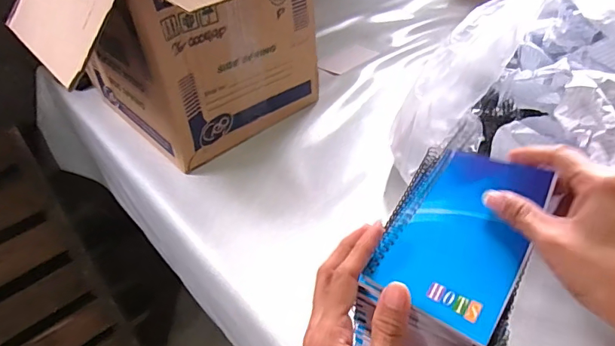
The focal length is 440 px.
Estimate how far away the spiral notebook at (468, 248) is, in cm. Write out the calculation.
Endpoints: (535, 167), (453, 331)
Physical size ≈ 12.5 cm
Size in the image = √((535 − 453)² + (331 − 167)²) = 183 px
Distance from the camera = focal length × physical size ÷ size in the image = 440 × 12.5 ÷ 183 = 30.1 cm
